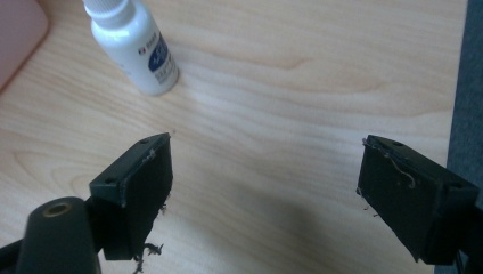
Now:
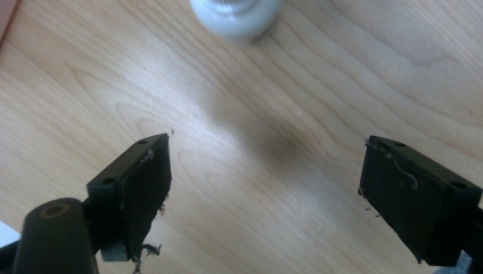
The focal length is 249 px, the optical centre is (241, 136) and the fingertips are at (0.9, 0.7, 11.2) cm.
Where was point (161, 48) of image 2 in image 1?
[95, 115]
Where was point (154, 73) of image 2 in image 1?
[89, 134]
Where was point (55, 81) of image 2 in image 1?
out of view
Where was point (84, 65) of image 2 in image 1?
[26, 146]
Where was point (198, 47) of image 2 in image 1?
[124, 105]
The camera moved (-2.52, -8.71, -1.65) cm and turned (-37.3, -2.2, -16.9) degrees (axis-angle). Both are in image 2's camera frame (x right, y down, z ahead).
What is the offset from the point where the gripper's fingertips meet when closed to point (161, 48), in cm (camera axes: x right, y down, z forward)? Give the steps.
Same point in image 1: (95, 115)
Lens distortion: small
Without the rotation = (95, 115) rotated by (37.3, 2.2, 16.9) degrees = (97, -151)
Parallax in y = -151 - 48 = -199 px
Pixels from centre = -151 - 136 = -287 px
Depth = (focal length × move down - pixels from centre × move ahead) / parallax = (249 × (-8.71) - (-287) × (-1.65)) / (-199) = (-2168.79 - 473.55) / (-199) = -2642.34 / (-199) = 13.3 cm
Right of the camera = (x - centre x) × depth / focal length = (161 - 241) × 13.3 / 249 = -4.3 cm
Down from the camera = (y - centre y) × depth / focal length = (48 - 136) × 13.3 / 249 = -4.7 cm
From the fingertips = (right, down, depth) - fingertips = (-4.3, -4.7, 13.3) - (0.9, 0.7, 11.2) = (-5.2, -5.4, 2.1) cm
Between the fingers? no
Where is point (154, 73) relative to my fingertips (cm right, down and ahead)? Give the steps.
Same point in image 1: (89, 134)
Lens distortion: small
Without the rotation = (89, 134) rotated by (37.3, 2.2, 16.9) degrees = (91, -117)
Parallax in y = -117 - 73 = -190 px
Pixels from centre = -117 - 136 = -253 px
Depth = (focal length × move down - pixels from centre × move ahead) / parallax = (249 × (-8.71) - (-253) × (-1.65)) / (-190) = (-2168.79 - 417.45) / (-190) = -2586.24 / (-190) = 13.6 cm
Right of the camera = (x - centre x) × depth / focal length = (154 - 241) × 13.6 / 249 = -4.8 cm
Down from the camera = (y - centre y) × depth / focal length = (73 - 136) × 13.6 / 249 = -3.4 cm
From the fingertips = (right, down, depth) - fingertips = (-4.8, -3.4, 13.6) - (0.9, 0.7, 11.2) = (-5.7, -4.1, 2.4) cm
Between the fingers? no
